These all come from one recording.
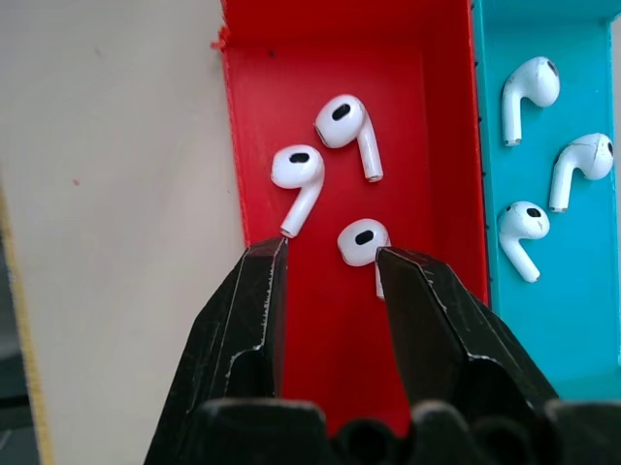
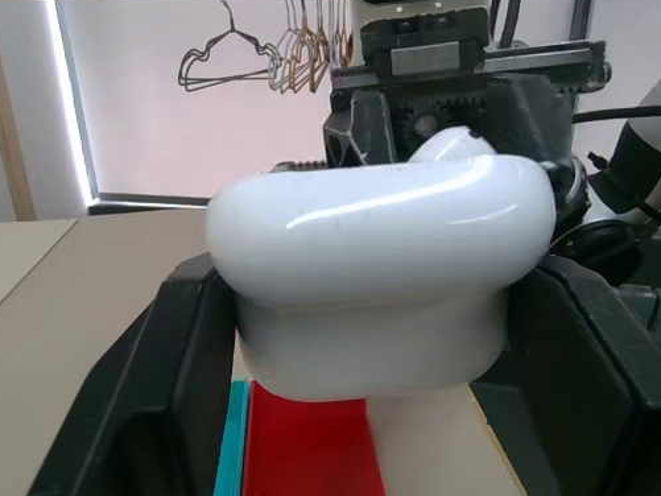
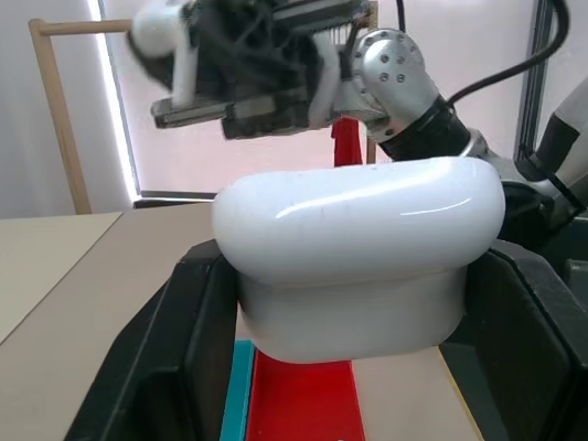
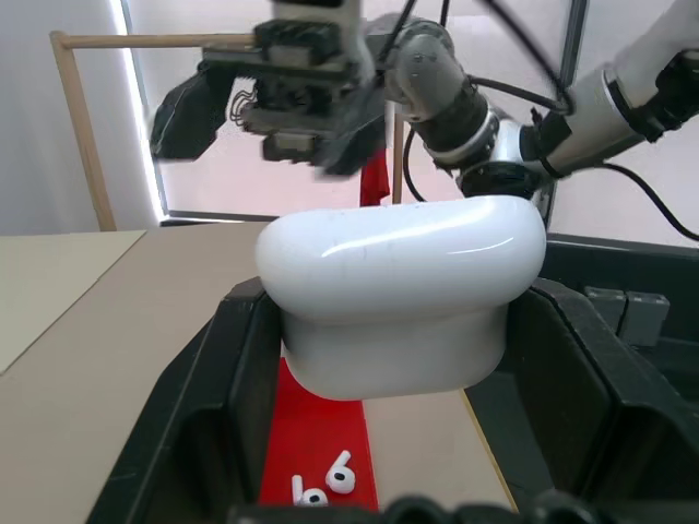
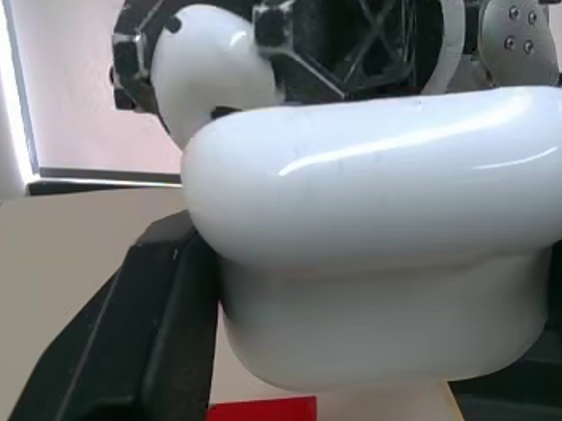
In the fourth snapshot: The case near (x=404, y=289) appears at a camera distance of 3.0 in.
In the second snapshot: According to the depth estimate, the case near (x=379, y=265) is 3.0 in from the camera.
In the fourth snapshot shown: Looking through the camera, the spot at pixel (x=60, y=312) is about 18.1 in away.
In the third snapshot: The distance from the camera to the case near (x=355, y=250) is 3.1 in.
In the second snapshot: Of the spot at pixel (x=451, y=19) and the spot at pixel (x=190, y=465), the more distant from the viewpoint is the spot at pixel (x=451, y=19).
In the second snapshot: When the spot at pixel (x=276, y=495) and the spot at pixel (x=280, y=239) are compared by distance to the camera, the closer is the spot at pixel (x=280, y=239).
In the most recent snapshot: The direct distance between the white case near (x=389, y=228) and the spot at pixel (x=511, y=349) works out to 1.3 in.
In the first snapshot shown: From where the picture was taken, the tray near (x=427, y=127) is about 5.7 in away.
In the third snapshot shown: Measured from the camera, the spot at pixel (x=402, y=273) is 3.3 in away.
